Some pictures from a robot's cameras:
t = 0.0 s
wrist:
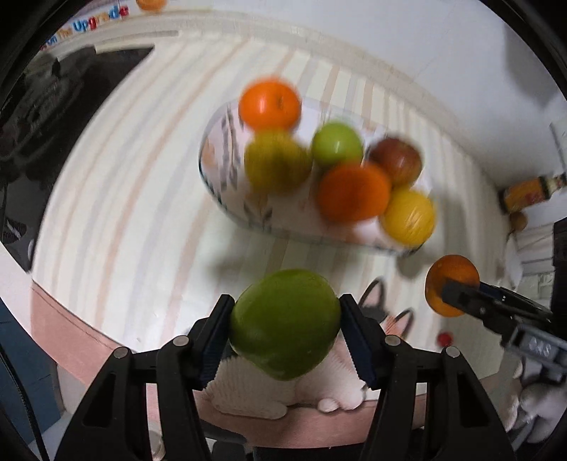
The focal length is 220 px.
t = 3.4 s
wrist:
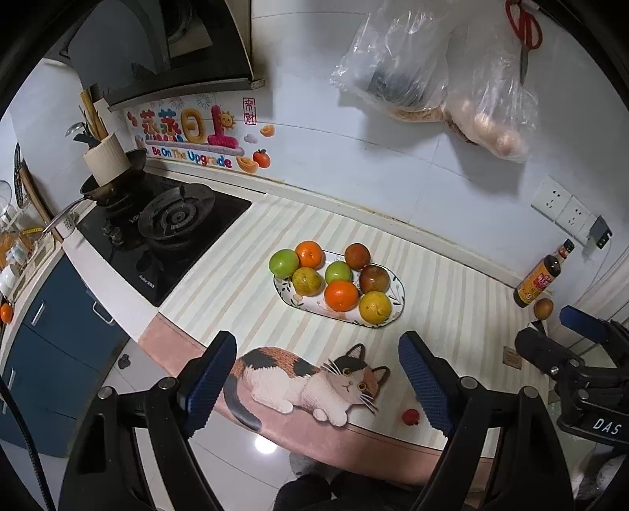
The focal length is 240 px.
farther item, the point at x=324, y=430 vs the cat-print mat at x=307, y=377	cat-print mat at x=307, y=377
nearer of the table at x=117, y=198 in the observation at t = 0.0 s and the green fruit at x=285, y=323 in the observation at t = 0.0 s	green fruit
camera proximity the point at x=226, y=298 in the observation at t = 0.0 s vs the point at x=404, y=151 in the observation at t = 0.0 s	point at x=226, y=298 in the observation at t = 0.0 s
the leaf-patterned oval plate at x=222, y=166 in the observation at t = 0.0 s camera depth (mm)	193
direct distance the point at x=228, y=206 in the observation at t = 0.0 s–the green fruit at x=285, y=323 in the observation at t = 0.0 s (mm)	118
